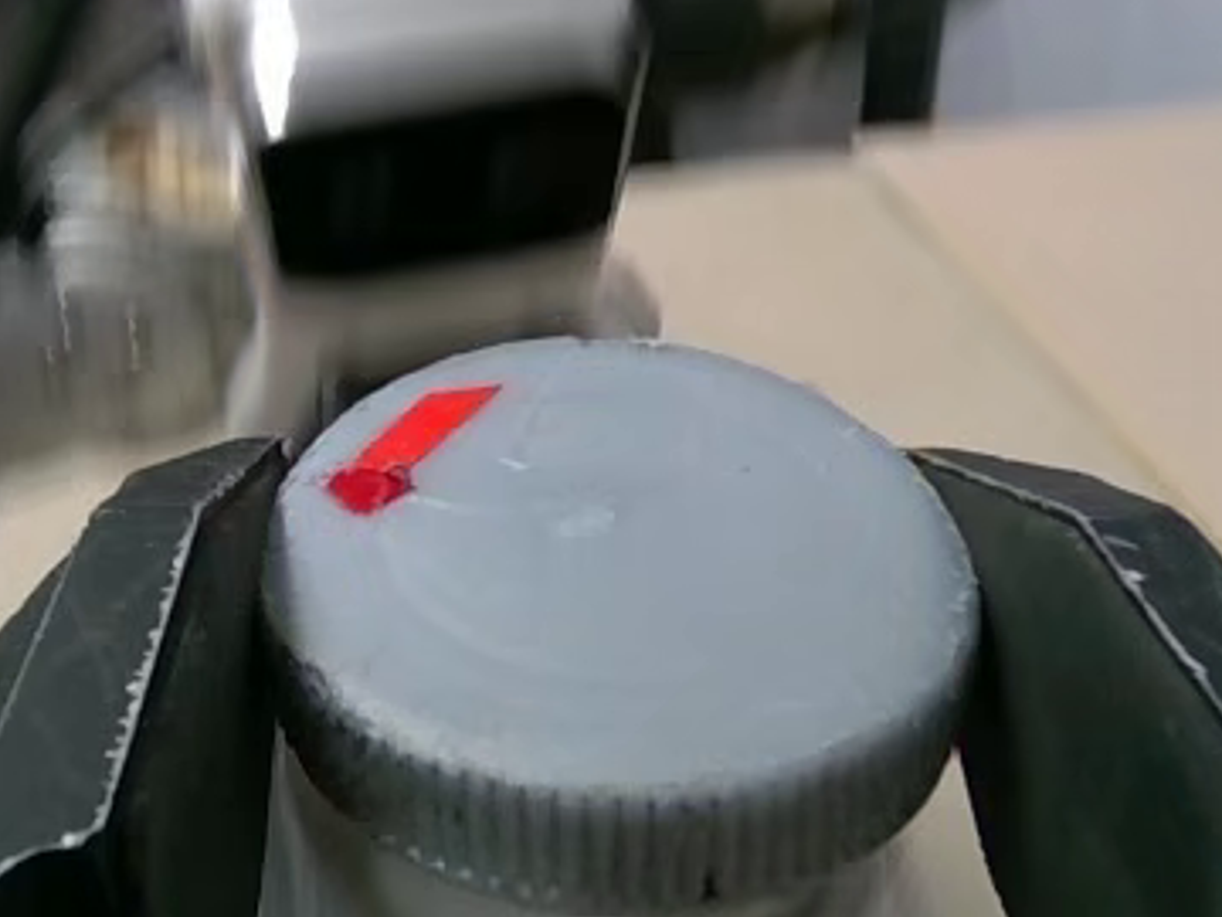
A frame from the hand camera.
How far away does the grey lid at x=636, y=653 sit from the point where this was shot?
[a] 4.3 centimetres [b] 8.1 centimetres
b
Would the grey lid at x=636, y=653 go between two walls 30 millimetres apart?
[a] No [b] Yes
a
